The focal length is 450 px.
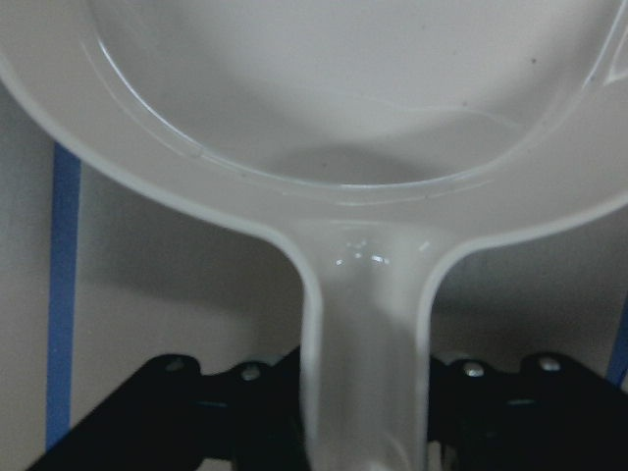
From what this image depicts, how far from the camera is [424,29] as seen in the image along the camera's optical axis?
16.3 centimetres

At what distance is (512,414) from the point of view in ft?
0.308

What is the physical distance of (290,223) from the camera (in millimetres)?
131

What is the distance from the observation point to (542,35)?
0.166 metres

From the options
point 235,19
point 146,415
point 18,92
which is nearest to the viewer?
point 146,415

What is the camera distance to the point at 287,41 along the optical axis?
16.2 cm

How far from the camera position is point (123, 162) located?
0.454ft

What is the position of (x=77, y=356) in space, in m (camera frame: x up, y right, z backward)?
(-0.049, -0.096, -0.180)

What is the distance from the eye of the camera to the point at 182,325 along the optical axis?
18.1 centimetres

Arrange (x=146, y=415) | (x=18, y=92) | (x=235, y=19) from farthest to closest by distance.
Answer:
(x=235, y=19), (x=18, y=92), (x=146, y=415)

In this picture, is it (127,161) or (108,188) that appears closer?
(127,161)

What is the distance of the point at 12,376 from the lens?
17.9 cm

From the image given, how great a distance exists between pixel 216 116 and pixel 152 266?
0.064 m

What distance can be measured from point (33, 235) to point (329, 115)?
122 mm

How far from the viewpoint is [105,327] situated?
0.180 m

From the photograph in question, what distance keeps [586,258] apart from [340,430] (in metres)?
0.138

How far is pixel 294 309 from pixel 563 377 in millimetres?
105

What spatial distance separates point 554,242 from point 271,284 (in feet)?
0.387

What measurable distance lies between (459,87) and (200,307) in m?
0.130

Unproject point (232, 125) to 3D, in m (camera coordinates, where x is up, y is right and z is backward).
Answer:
(0.040, -0.032, -0.166)

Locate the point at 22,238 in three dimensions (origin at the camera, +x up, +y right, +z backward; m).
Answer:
(-0.002, -0.114, -0.174)

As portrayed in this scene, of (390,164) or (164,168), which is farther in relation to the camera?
(390,164)
